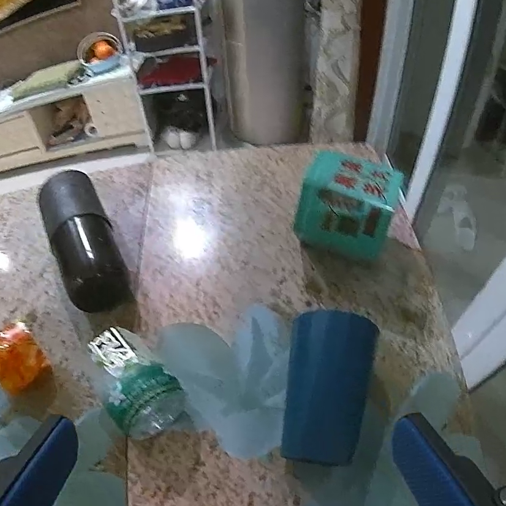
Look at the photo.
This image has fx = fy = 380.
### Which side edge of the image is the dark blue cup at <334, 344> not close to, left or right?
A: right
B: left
B

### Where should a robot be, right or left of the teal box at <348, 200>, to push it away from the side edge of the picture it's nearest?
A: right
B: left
A

